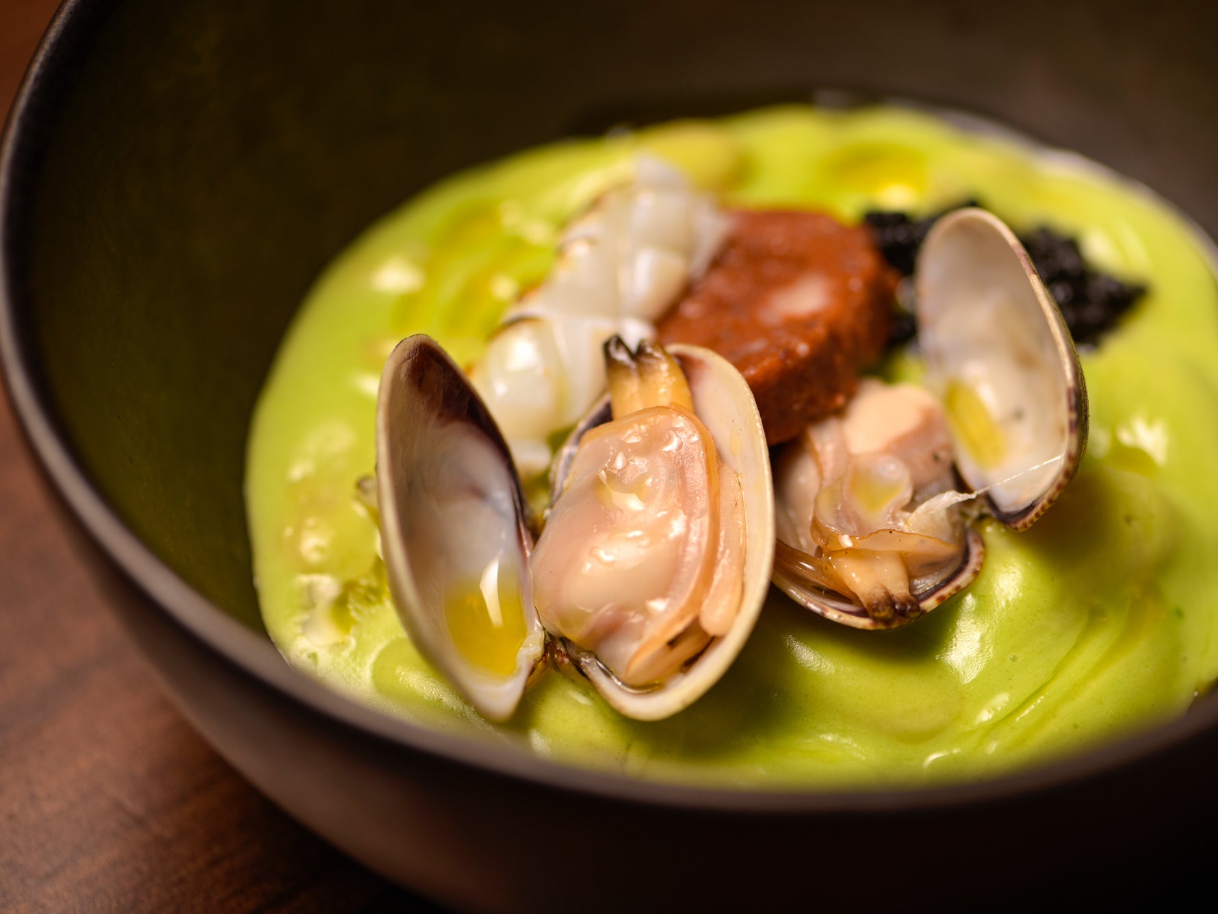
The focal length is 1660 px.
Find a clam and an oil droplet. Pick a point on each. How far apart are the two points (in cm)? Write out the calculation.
Clam: at (935, 442), depth ≈ 20.0 cm
Oil droplet: at (487, 619), depth ≈ 18.1 cm
Difference in the image plane ≈ 5.5 cm
Depth difference = 20.0 - 18.1 = 1.9 cm
Straight-line distance = sqrt(difference in the image plane^2 + depth difference^2) = sqrt(5.5^2 + 1.9^2) = 5.8 cm
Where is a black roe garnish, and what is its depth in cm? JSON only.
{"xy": [1050, 260], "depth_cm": 22.7}
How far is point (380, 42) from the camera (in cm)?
23.5
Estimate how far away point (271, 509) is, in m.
0.206
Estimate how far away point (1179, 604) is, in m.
0.194
